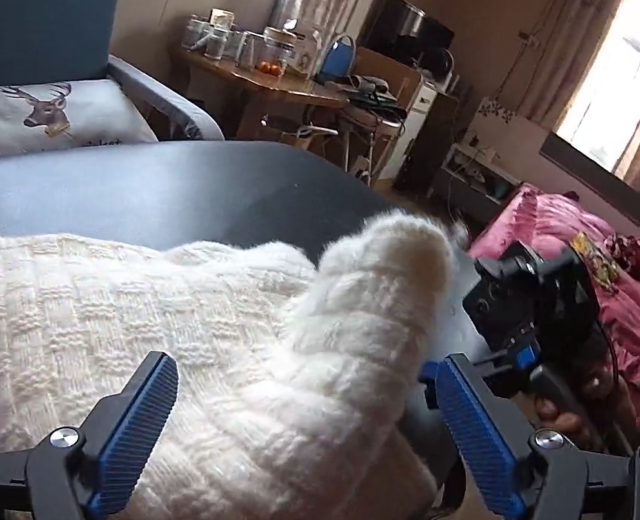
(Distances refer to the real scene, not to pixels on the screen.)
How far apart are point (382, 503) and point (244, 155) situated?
1.888 ft

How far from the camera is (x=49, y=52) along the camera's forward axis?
2.291 ft

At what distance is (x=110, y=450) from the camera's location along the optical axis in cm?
6.9

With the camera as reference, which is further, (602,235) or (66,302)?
(602,235)

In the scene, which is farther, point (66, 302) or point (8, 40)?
point (8, 40)

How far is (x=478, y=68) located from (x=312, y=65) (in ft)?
5.547

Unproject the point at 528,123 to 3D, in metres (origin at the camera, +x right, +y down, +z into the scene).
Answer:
(1.508, -0.959, 2.439)

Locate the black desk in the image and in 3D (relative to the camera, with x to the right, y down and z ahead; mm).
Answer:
[48,195], at (-294, -68, 353)

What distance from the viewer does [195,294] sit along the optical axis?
21.3 cm

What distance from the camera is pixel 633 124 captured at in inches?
79.82

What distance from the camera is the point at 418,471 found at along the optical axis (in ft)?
0.719

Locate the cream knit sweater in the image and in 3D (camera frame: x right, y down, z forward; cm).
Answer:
(151, 330), at (-8.3, 3.6, 18.3)

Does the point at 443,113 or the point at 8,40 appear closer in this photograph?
the point at 8,40

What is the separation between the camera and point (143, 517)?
11.2 centimetres

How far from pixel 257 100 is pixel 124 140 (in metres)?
0.543

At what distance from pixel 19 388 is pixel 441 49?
2.761 metres

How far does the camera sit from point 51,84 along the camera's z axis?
2.268ft

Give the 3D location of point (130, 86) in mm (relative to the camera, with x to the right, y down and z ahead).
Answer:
(-469, -430, 836)

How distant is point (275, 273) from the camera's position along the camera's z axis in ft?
0.817
